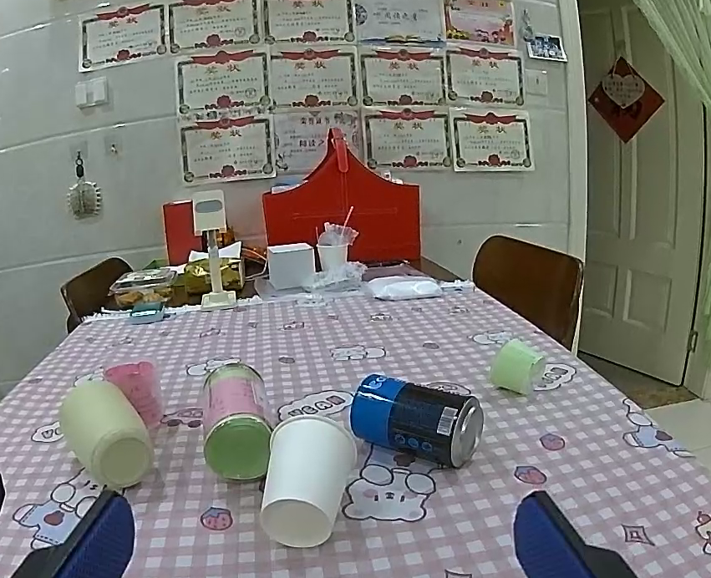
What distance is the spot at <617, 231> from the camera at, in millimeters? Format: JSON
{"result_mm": 2362}

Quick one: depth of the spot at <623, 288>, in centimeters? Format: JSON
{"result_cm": 237.4}

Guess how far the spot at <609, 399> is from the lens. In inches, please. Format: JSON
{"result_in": 21.8}

